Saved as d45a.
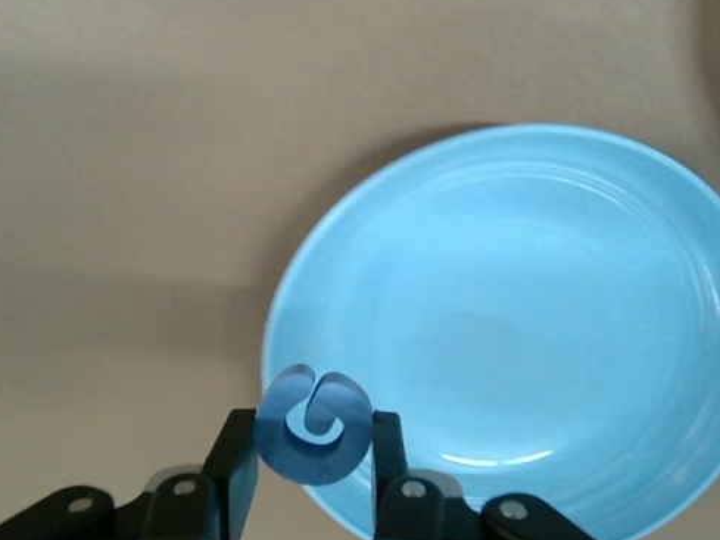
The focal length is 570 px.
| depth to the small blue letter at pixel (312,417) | 14.9 centimetres |
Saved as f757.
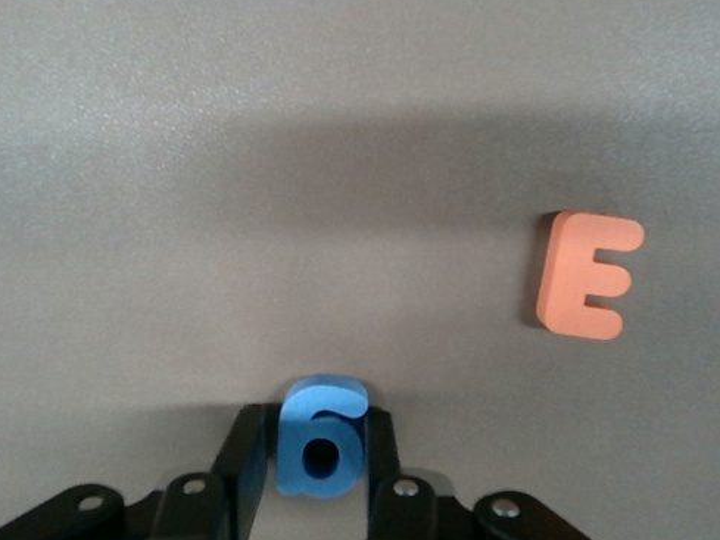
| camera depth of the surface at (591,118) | 14.4 centimetres |
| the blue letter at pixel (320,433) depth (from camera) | 15.3 centimetres |
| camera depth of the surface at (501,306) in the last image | 15.4 centimetres |
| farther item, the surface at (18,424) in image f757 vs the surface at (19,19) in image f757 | The surface at (18,424) in image f757 |
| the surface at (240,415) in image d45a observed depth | 15.6 centimetres |
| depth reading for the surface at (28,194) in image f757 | 14.5 centimetres |
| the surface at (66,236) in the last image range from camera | 14.7 centimetres |
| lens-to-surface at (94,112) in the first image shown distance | 21.4 centimetres |
